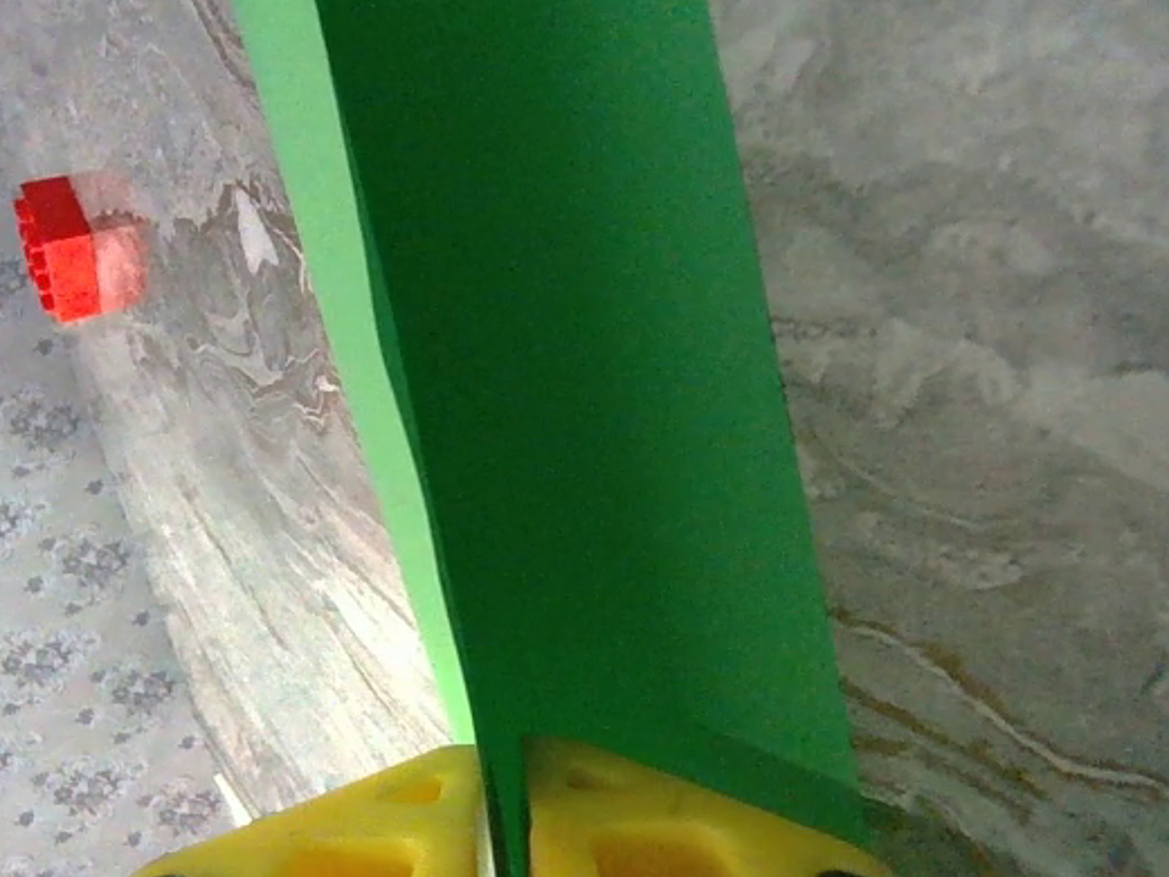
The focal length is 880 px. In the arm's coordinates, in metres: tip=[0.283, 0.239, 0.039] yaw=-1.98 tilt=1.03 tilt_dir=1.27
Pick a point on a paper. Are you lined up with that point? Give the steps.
Paper: pixel (560, 358)
Going straight down, the gripper lands at: (574, 744)
Offset right in the image ≈ -0.012 m
Offset up in the image ≈ 0.042 m
Image right, in the arm's axes = (cos(yaw), sin(yaw)) = (cos(-1.98), sin(-1.98)) = (-0.398, -0.917)
Image up, in the arm's axes = (-sin(yaw), cos(yaw)) = (0.917, -0.398)
Move = offset right × image right + offset up × image up = -0.012 × (-0.398, -0.917) + 0.042 × (0.917, -0.398) = (0.043, -0.006) m
Goal = tip + move = (0.283, 0.239) + (0.043, -0.006) = (0.326, 0.233) m
Distance to move = √(0.043² + (-0.006)²) = 0.043 m
Lined up (within 0.02 m)? 0.043 ≥ 0.02, so no
